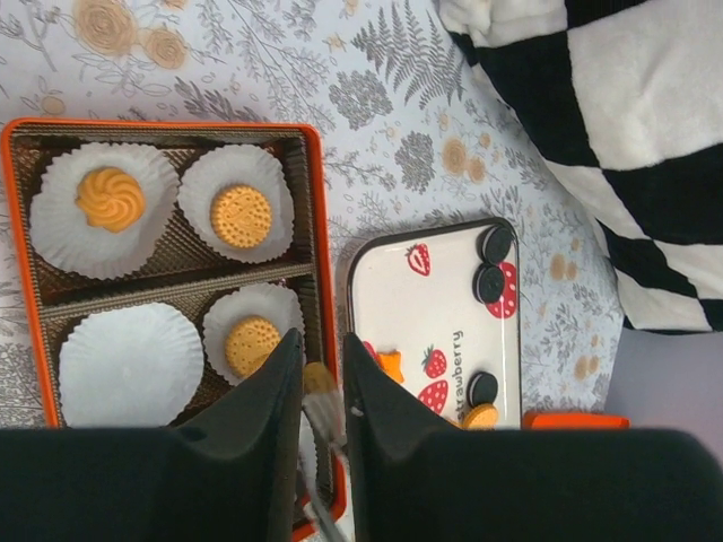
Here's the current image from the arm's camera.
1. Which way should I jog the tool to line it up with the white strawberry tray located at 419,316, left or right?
Right
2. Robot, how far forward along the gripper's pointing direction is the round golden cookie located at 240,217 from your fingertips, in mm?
~191 mm
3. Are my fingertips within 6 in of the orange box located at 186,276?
Nope
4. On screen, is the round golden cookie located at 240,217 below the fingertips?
Nope
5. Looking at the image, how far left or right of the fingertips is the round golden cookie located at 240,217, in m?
0.068 m to the left
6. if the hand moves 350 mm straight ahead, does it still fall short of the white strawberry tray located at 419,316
Nope
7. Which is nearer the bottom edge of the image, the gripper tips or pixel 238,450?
Pixel 238,450
